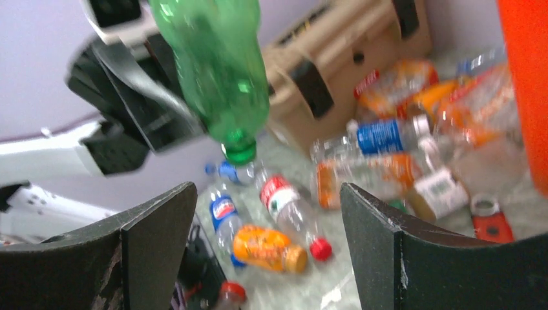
Along where the gripper points, the separation between its tips and the orange bottle located at [263, 248] is 8.8 cm.
Horizontally, the orange bottle located at [263, 248] is offset from the gripper to the left.
